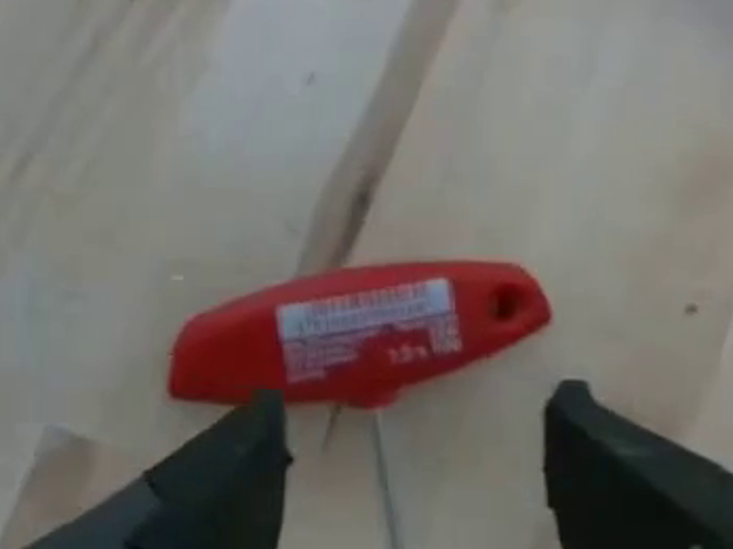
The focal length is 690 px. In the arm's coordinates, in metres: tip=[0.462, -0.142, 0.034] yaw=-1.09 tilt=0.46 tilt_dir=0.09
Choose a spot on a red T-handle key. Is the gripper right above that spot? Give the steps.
Red T-handle key: at (359, 337)
Spot straight below the gripper: (378, 408)
Gap right in the picture ≈ -0.006 m
Gap up in the picture ≈ 0.014 m
Picture right, in the arm's axes = (cos(yaw), sin(yaw)) = (cos(-1.09), sin(-1.09)) = (0.462, -0.887)
Picture up, in the arm's axes = (-sin(yaw), cos(yaw)) = (0.887, 0.462)
Move = gap right · picture right + gap up · picture up = -0.006 · (0.462, -0.887) + 0.014 · (0.887, 0.462) = (0.010, 0.012) m
Target = tip + move = (0.462, -0.142) + (0.010, 0.012) = (0.472, -0.130) m
Length of the move = √(0.010² + 0.012²) = 0.016 m
Lined up (within 0.02 m)? 0.016 < 0.02, so yes
